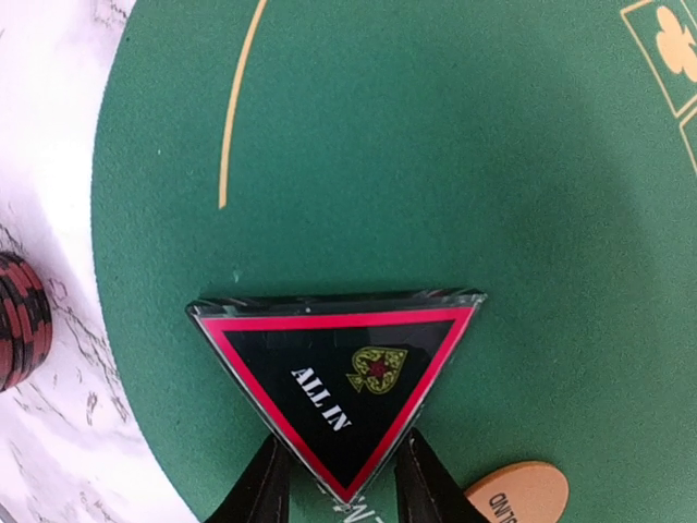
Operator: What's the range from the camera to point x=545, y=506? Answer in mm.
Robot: 98
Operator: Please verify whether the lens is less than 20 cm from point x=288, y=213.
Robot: yep
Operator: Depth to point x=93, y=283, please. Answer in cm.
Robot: 8.8
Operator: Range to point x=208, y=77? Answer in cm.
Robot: 8.2
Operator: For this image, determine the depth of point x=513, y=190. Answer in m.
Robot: 0.090
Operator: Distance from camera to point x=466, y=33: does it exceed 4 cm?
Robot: yep
